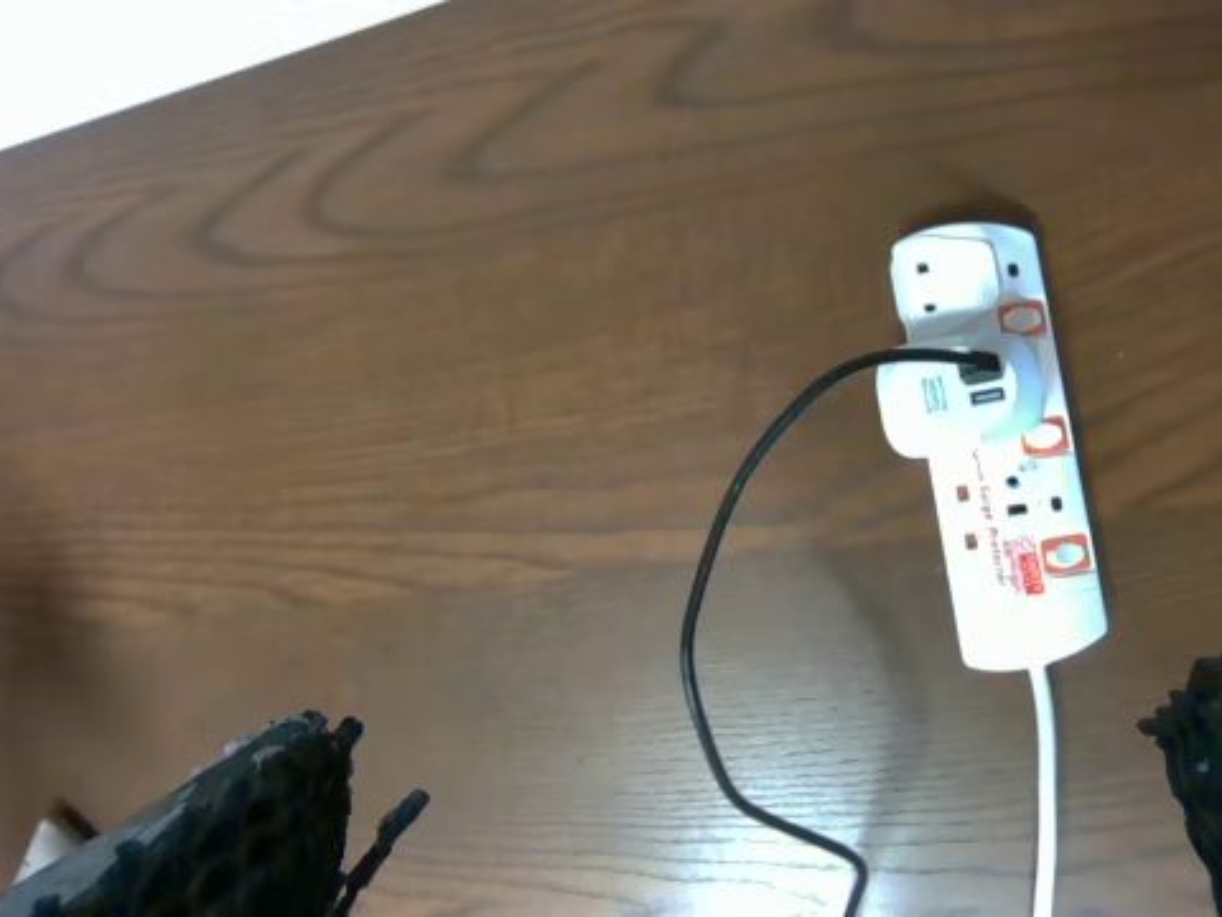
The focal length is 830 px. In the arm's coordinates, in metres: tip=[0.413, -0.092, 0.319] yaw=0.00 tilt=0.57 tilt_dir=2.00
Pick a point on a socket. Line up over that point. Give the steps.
Socket: at (1017, 510)
Spot straight below the gripper: (902, 582)
Offset right in the picture ≈ 0.053 m
Offset up in the picture ≈ 0.035 m
Picture right, in the arm's axes = (cos(yaw), sin(yaw)) = (cos(0.00), sin(0.00)) = (1.000, 0.000)
Picture up, in the arm's axes = (-sin(yaw), cos(yaw)) = (0.000, 1.000)
Move = offset right × picture right + offset up × picture up = 0.053 × (1.000, 0.000) + 0.035 × (0.000, 1.000) = (0.053, 0.035) m
Goal = tip + move = (0.413, -0.092) + (0.053, 0.035) = (0.466, -0.057) m
Length of the move = √(0.053² + 0.035²) = 0.064 m
Lined up before the move (within 0.02 m)? 0.064 ≥ 0.02, so no
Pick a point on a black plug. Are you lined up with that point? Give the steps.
Black plug: at (989, 362)
Spot straight below the gripper: (902, 582)
Offset right in the picture ≈ 0.041 m
Offset up in the picture ≈ 0.096 m
Picture right, in the arm's axes = (cos(yaw), sin(yaw)) = (cos(0.00), sin(0.00)) = (1.000, 0.000)
Picture up, in the arm's axes = (-sin(yaw), cos(yaw)) = (0.000, 1.000)
Move = offset right × picture right + offset up × picture up = 0.041 × (1.000, 0.000) + 0.096 × (0.000, 1.000) = (0.041, 0.096) m
Goal = tip + move = (0.413, -0.092) + (0.041, 0.096) = (0.454, 0.004) m
Length of the move = √(0.041² + 0.096²) = 0.104 m
Lined up (within 0.02 m)? 0.104 ≥ 0.02, so no
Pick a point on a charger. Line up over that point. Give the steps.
Charger: at (917, 403)
Spot straight below the gripper: (902, 582)
Offset right in the picture ≈ 0.011 m
Offset up in the picture ≈ 0.081 m
Picture right, in the arm's axes = (cos(yaw), sin(yaw)) = (cos(0.00), sin(0.00)) = (1.000, 0.000)
Picture up, in the arm's axes = (-sin(yaw), cos(yaw)) = (0.000, 1.000)
Move = offset right × picture right + offset up × picture up = 0.011 × (1.000, 0.000) + 0.081 × (0.000, 1.000) = (0.011, 0.081) m
Goal = tip + move = (0.413, -0.092) + (0.011, 0.081) = (0.424, -0.011) m
Length of the move = √(0.011² + 0.081²) = 0.082 m
Lined up before the move (within 0.02 m)? 0.082 ≥ 0.02, so no
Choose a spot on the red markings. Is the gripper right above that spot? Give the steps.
Red markings: at (1070, 551)
Spot straight below the gripper: (902, 582)
Offset right in the picture ≈ 0.076 m
Offset up in the picture ≈ 0.017 m
Picture right, in the arm's axes = (cos(yaw), sin(yaw)) = (cos(0.00), sin(0.00)) = (1.000, 0.000)
Picture up, in the arm's axes = (-sin(yaw), cos(yaw)) = (0.000, 1.000)
Move = offset right × picture right + offset up × picture up = 0.076 × (1.000, 0.000) + 0.017 × (0.000, 1.000) = (0.076, 0.017) m
Goal = tip + move = (0.413, -0.092) + (0.076, 0.017) = (0.489, -0.075) m
Length of the move = √(0.076² + 0.017²) = 0.078 m
Lined up (within 0.02 m)? 0.078 ≥ 0.02, so no
